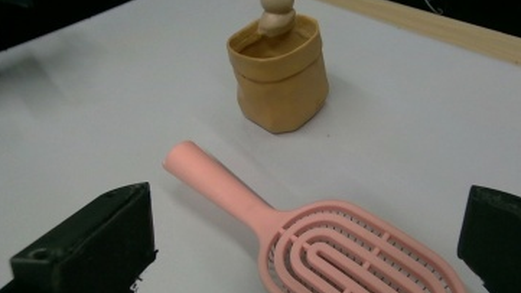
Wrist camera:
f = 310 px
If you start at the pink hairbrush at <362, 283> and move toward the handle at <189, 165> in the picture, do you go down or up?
up

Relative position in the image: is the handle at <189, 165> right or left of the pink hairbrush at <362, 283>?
left

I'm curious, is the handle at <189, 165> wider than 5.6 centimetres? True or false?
false

